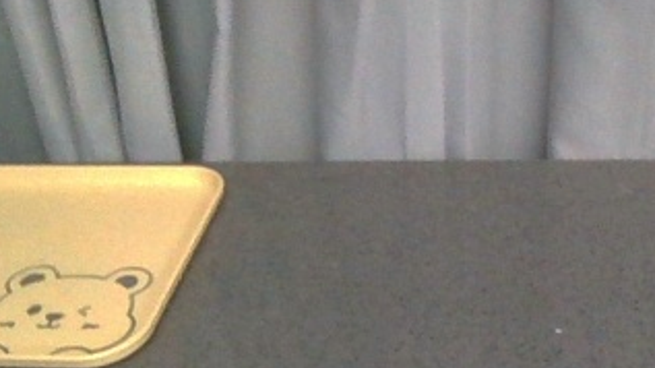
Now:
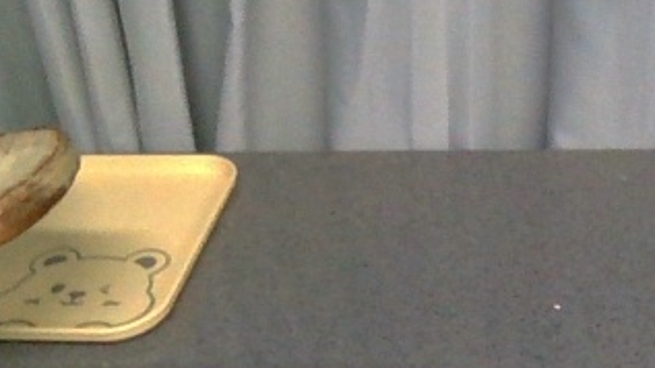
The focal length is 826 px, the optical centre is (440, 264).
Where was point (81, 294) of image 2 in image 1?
[59, 316]
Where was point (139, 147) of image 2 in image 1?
[123, 157]
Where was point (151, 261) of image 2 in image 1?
[133, 280]
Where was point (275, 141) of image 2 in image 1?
[265, 151]
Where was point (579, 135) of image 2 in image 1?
[580, 145]
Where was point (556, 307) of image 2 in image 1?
[557, 330]
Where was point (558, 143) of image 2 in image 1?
[559, 154]
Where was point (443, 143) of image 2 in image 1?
[438, 154]
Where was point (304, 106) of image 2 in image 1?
[295, 114]
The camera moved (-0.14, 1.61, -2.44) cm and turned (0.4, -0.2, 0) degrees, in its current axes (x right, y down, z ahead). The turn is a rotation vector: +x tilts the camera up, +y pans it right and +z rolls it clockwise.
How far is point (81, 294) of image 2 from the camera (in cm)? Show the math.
Same point in image 1: (59, 316)
Lens distortion: small
Corrected for the turn = (59, 316) rotated by (-0.4, 0.2, 0) degrees = (62, 322)
Parallax in y = 322 - 294 = 28 px
Pixels from centre = 322 - 264 = 58 px
Depth = (focal length * move down - pixels from centre * move ahead) / parallax = (826 * 1.61 - 58 * (-2.44)) / 28 = (1329.86 - (-141.52)) / 28 = 1471.38 / 28 = 52.5 cm
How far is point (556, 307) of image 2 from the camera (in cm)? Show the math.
Same point in image 1: (557, 330)
Lens distortion: small
Corrected for the turn = (557, 330) rotated by (-0.4, 0.2, 0) degrees = (560, 336)
Parallax in y = 336 - 307 = 29 px
Pixels from centre = 336 - 264 = 72 px
Depth = (focal length * move down - pixels from centre * move ahead) / parallax = (826 * 1.61 - 72 * (-2.44)) / 29 = (1329.86 - (-175.68)) / 29 = 1505.54 / 29 = 51.9 cm
